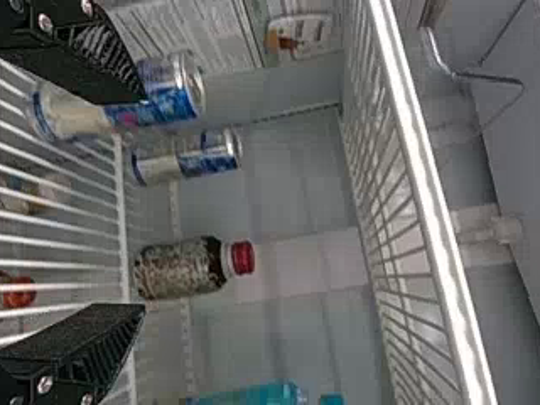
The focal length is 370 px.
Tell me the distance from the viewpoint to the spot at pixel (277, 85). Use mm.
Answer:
486
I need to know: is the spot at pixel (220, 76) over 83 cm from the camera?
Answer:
no
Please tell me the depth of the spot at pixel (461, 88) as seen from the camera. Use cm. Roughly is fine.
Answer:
26
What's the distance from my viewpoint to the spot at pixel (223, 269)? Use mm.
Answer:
399
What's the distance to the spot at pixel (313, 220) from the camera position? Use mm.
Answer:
561
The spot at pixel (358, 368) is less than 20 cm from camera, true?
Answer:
no
